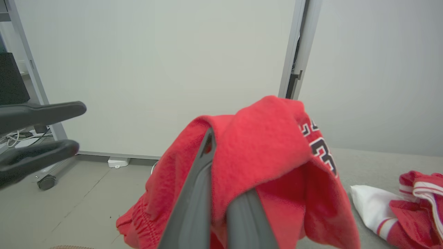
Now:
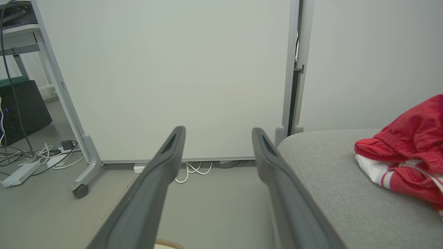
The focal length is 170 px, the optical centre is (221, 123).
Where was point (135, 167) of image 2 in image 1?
[110, 161]
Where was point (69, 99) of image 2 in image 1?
[38, 80]
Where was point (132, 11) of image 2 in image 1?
out of view
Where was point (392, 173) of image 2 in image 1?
[394, 222]
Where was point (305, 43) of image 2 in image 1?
[306, 48]
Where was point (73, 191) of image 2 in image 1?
[37, 182]
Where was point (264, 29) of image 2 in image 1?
[263, 26]
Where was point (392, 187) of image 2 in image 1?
[389, 240]
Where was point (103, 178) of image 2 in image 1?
[73, 170]
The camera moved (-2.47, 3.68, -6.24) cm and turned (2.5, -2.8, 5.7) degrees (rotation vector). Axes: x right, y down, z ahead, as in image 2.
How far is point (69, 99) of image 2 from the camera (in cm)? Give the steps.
In image 1: (38, 80)
Lens distortion: too large to triangulate
Depth ≈ 75.8 cm
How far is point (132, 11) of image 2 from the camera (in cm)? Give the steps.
In image 1: out of view, so can't triangulate
Depth ≈ 59.9 cm
